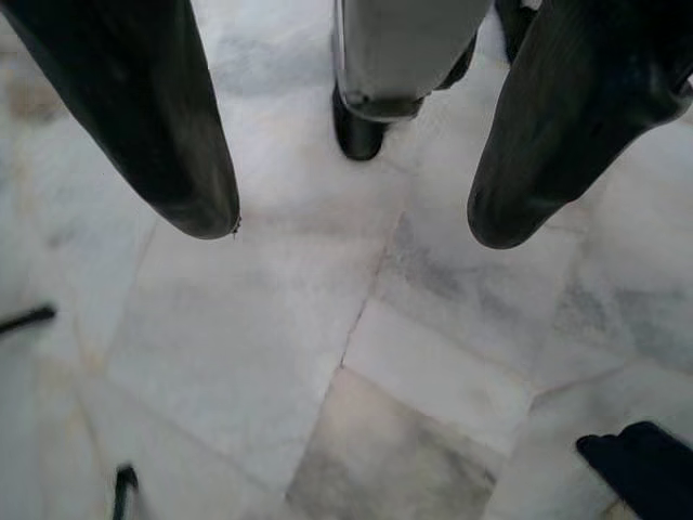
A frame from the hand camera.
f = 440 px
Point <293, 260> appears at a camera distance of 25 inches.
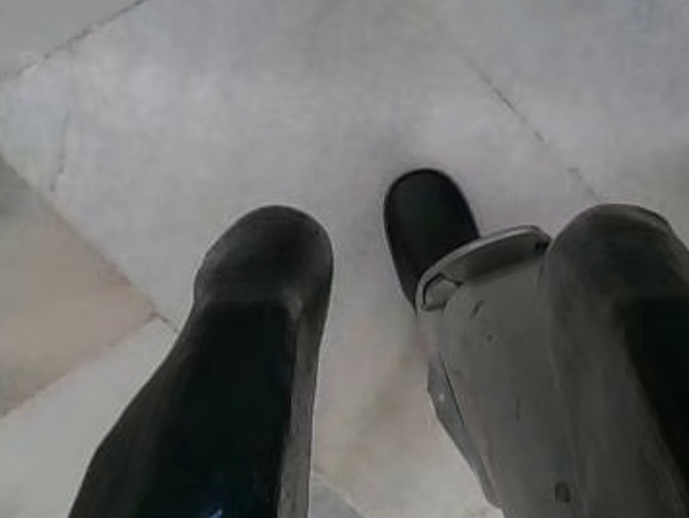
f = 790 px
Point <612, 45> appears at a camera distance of 23 inches.
